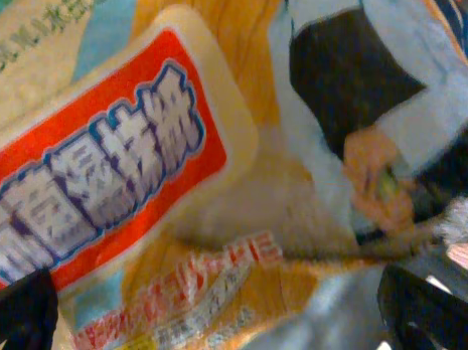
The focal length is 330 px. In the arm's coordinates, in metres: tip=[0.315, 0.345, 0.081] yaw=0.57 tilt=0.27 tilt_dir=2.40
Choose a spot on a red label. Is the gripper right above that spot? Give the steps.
Red label: at (88, 179)
Going straight down, the gripper lands at: (216, 285)
Gap right in the picture ≈ -0.033 m
Gap up in the picture ≈ 0.033 m
Picture right, in the arm's axes = (cos(yaw), sin(yaw)) = (cos(0.57), sin(0.57)) = (0.842, 0.540)
Picture up, in the arm's axes = (-sin(yaw), cos(yaw)) = (-0.540, 0.842)
Move = gap right × picture right + gap up × picture up = -0.033 × (0.842, 0.540) + 0.033 × (-0.540, 0.842) = (-0.046, 0.010) m
Goal = tip + move = (0.315, 0.345) + (-0.046, 0.010) = (0.269, 0.355) m
Length of the move = √((-0.046)² + 0.010²) = 0.047 m
Lined up (within 0.02 m)? 0.047 ≥ 0.02, so no
